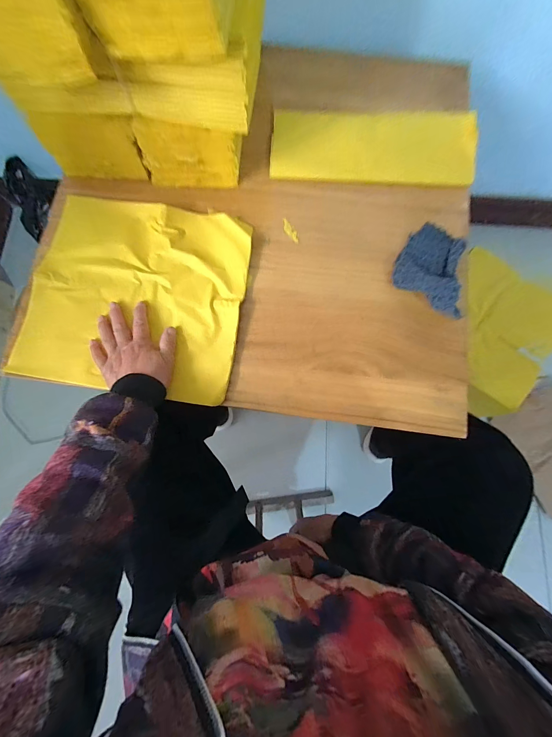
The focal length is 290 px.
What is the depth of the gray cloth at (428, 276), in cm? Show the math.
Opposite edges: (391, 276), (461, 312)
Physical size: about 11.4 cm
Size in the image = sqrt((461 - 391)^2 + (312 - 276)^2) = 79 px
Depth = focal length * physical size / size in the image = 290 * 11.4 / 79 = 41.8 cm
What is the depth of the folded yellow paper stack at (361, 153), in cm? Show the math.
Opposite edges: (270, 148), (476, 150)
Physical size: about 33.4 cm
Size in the image = sqrt((476 - 270)^2 + (150 - 148)^2) = 206 px
Depth = focal length * physical size / size in the image = 290 * 33.4 / 206 = 47.0 cm
